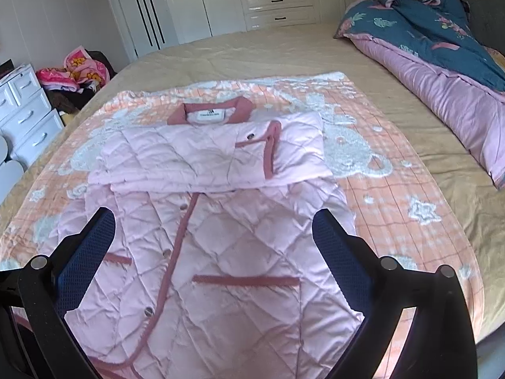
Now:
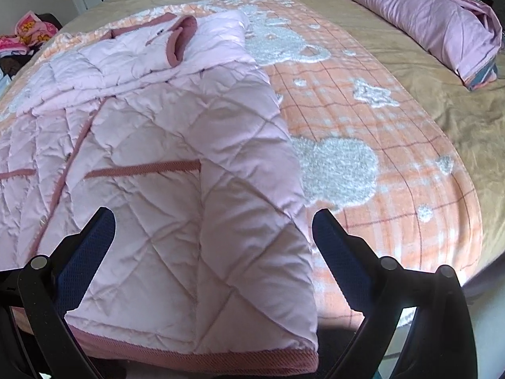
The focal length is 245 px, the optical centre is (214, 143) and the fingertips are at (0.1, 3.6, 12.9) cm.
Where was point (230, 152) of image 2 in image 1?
[324, 275]
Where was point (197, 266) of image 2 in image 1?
[299, 354]
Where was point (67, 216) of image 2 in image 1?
[180, 313]
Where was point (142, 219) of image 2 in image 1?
[257, 322]
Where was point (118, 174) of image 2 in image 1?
[230, 283]
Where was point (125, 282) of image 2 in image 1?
[243, 367]
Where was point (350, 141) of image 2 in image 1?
[402, 258]
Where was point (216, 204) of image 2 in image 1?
[312, 313]
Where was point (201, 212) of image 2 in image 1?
[302, 318]
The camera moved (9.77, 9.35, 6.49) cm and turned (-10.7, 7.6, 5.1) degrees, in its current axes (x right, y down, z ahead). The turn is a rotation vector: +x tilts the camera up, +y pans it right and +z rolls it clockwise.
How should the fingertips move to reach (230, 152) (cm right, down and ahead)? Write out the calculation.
Match in image 1: (324, 275)
Lens distortion: too large to triangulate
Depth ≈ 23.0 cm
Right of the camera = (x - centre x) · depth / focal length = (230 - 214) · 23.0 / 245 = 1.5 cm
Down from the camera = (y - centre y) · depth / focal length = (152 - 143) · 23.0 / 245 = 0.8 cm
Offset = (right, down, depth) - fingertips = (1.5, 0.8, 23.0) - (0.1, 3.6, 12.9) = (1.4, -2.8, 10.1) cm
Between the fingers? no
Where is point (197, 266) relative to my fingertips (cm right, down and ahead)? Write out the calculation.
Match in image 1: (299, 354)
Lens distortion: too large to triangulate
Depth ≈ 16.4 cm
Right of the camera ≈ -1.2 cm
Down from the camera ≈ 9.0 cm
Offset = (right, down, depth) - fingertips = (-1.2, 9.0, 16.4) - (0.1, 3.6, 12.9) = (-1.3, 5.4, 3.5) cm
Between the fingers? no
